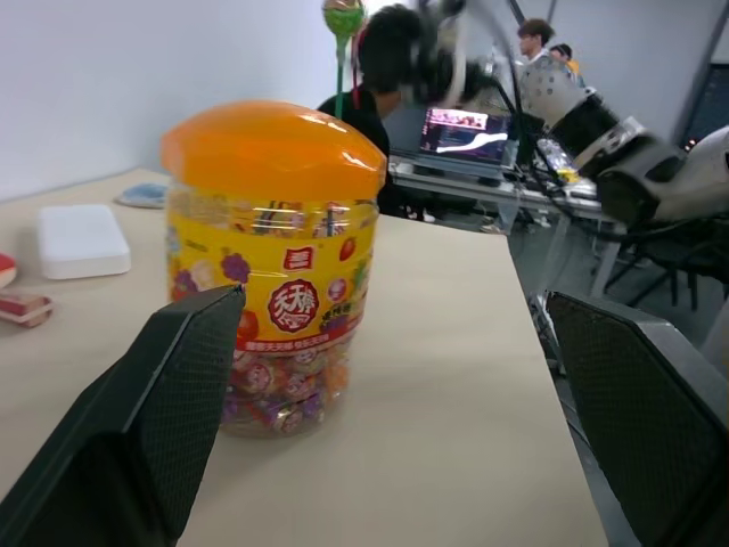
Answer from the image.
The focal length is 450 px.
Q: What's the distance to the jar at (272, 261) from the camera position? Answer in millimeters. Number only.
A: 256
Q: What's the distance to the point at (653, 163) from the camera position? Answer in millimeters. Number only.
A: 380
Q: What's the distance to the point at (105, 239) from the camera position? Answer in millimeters. Number only.
A: 502
Q: What's the distance to the point at (349, 226) from the camera position? Answer in millimeters. Number only.
A: 264
Q: What's the distance to the point at (434, 55) from the camera position? Answer in millimeters. Number only.
A: 380
